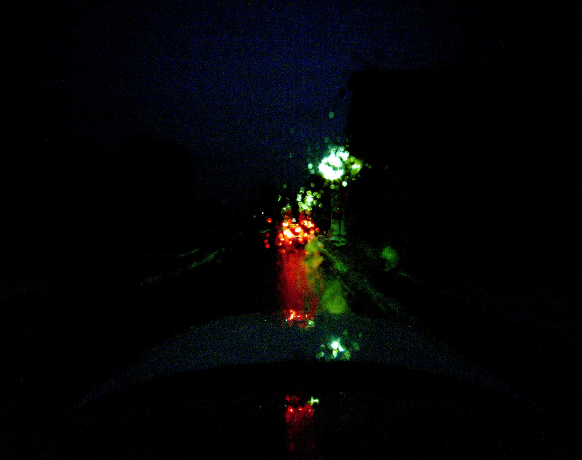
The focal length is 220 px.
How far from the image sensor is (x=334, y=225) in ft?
86.6

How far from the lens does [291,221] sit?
5494cm

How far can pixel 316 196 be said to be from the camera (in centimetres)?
5251

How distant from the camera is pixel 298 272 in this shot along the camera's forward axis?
7832 millimetres

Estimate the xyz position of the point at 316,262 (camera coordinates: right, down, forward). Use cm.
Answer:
(97, 153, 997)

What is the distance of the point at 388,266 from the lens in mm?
7378

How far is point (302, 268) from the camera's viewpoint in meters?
8.78

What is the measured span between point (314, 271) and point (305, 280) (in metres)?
1.19

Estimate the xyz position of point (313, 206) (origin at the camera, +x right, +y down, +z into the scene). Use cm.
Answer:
(459, -542, 5361)

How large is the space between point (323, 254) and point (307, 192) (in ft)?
148

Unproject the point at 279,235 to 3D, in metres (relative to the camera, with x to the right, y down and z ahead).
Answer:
(-1.21, 0.51, 17.44)

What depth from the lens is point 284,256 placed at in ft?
39.2

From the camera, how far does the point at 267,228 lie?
51601mm

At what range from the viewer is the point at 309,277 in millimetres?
6923

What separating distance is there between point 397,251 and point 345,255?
3877 mm

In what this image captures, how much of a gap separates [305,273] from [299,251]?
6466 millimetres
